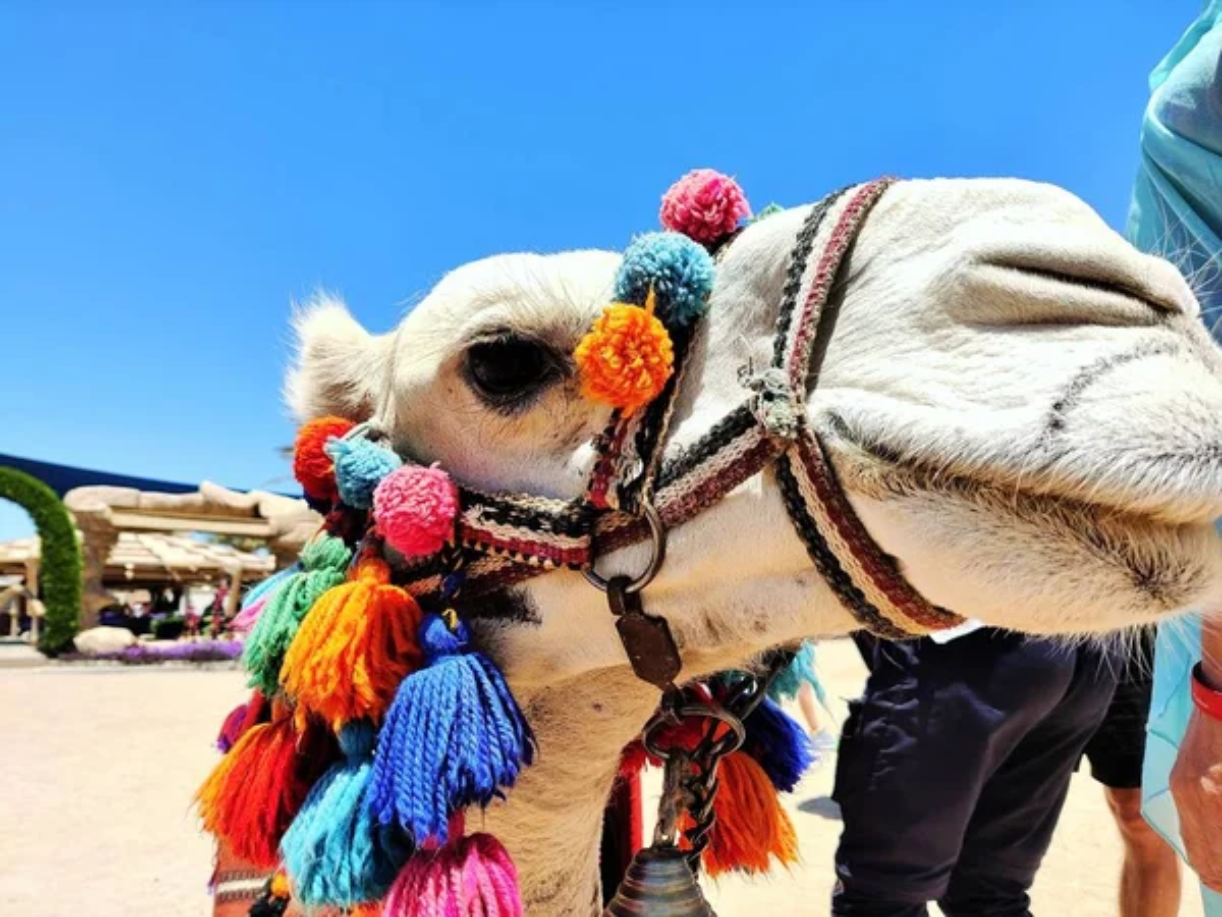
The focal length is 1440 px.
the yellow pom pom at (626, 357) width across ... 0.05 meters
physical length of the metal ring on halter at (693, 714) ... 0.05 meters
the orange tassel at (353, 649) length estimate ... 0.09 meters
the green tassel at (292, 610) estimated length ... 0.10 meters
the orange tassel at (353, 649) real width ... 0.06 meters
